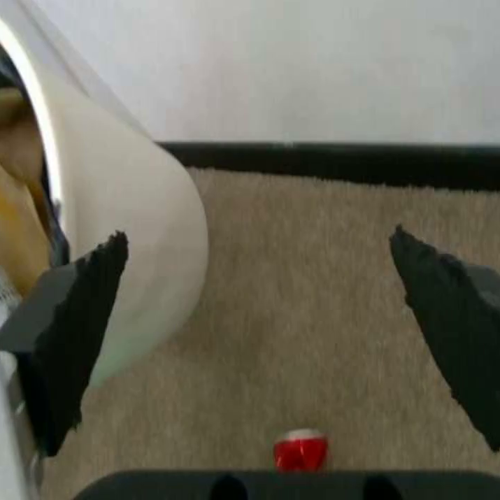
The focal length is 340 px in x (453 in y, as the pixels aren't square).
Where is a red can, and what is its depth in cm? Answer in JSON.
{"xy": [301, 450], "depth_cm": 33.6}
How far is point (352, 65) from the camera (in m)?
0.379
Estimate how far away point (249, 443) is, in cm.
41.0
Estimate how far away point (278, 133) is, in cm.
52.0
